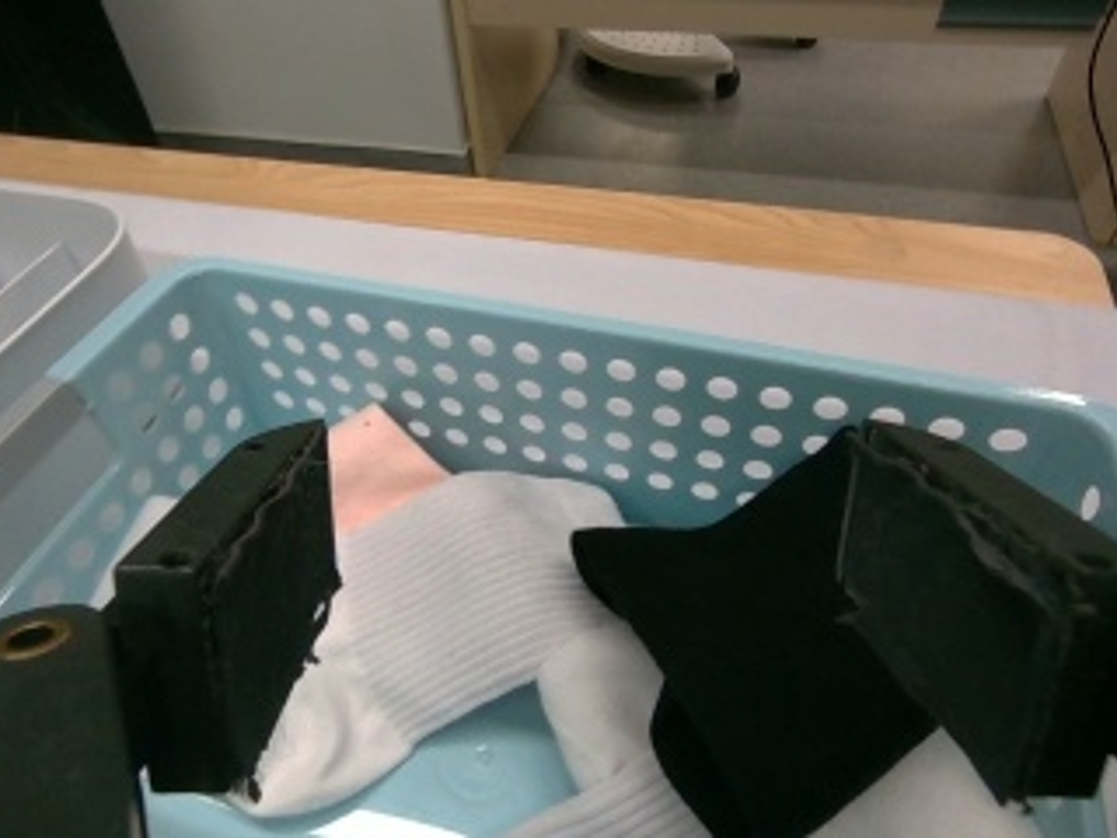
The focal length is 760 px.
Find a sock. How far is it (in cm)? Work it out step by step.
Position in the image: (465, 602)
Edge pixels: (350, 536), (463, 713)
Size in the image = sqrt((463 - 350)**2 + (713 - 536)**2) = 210 px
Real size ~ 6.7 cm
Distance from the camera = focal length * real size / size in the image = 760 * 6.7 / 210 = 24.2 cm
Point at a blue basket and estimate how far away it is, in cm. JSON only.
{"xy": [664, 413], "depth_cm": 23.3}
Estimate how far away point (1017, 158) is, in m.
1.480
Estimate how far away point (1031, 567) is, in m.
0.069
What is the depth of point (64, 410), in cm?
22.6
